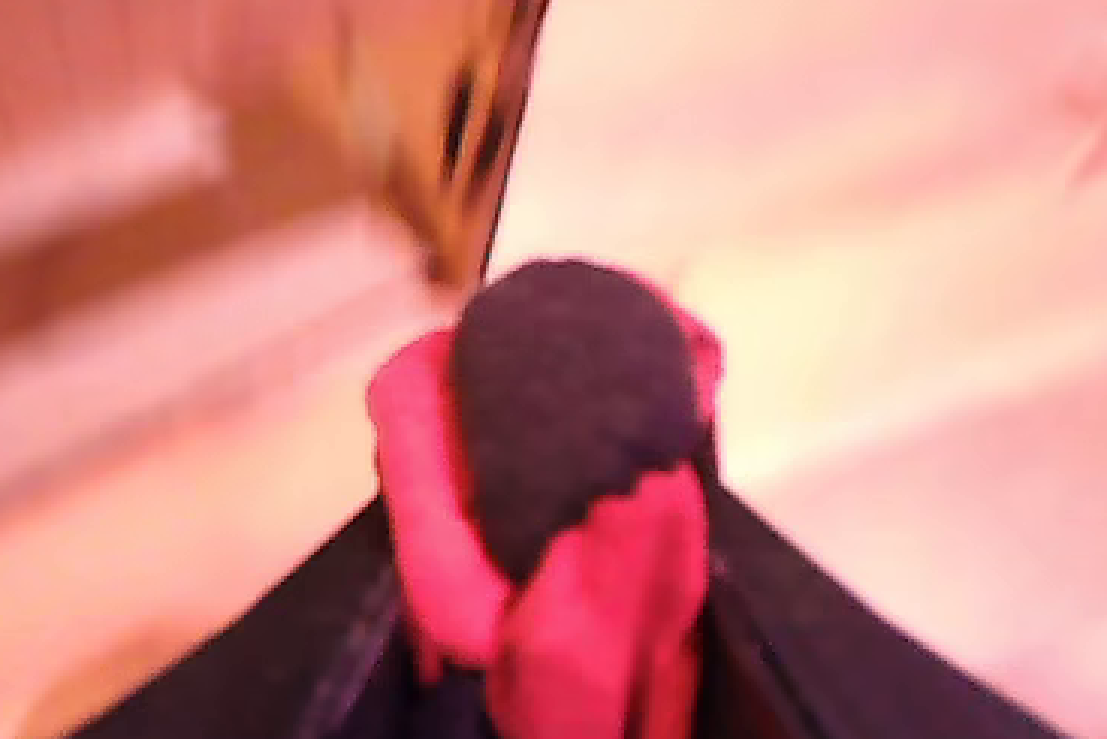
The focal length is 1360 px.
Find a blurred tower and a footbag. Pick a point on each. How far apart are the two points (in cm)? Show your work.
Blurred tower: at (61, 64), depth ≈ 15.1 cm
Footbag: at (562, 514), depth ≈ 9.6 cm
Offset across the image ≈ 6.4 cm
Depth offset = 15.1 − 9.6 = 5.5 cm
Straight-line distance = √(offset across the image² + depth offset²) = √(6.4² + 5.5²) = 8.4 cm
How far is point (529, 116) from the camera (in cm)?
30.6
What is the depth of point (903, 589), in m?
0.258
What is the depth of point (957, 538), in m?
0.265
